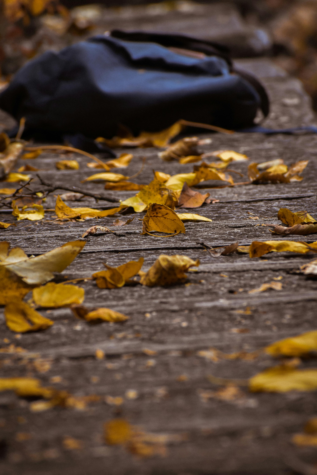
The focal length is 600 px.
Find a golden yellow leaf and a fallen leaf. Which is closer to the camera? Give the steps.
Golden yellow leaf: at (39, 262), depth: about 47.2 cm
Fallen leaf: at (80, 211), depth: about 61.3 cm
Compare the depths: 47.2 < 61.3
Closer: golden yellow leaf
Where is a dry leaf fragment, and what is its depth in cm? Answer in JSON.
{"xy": [167, 270], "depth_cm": 46.6}
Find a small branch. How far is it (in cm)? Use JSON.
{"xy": [75, 190], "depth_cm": 63.1}
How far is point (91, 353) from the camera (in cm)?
40.0
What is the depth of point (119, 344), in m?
0.41
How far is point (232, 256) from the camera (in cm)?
50.5
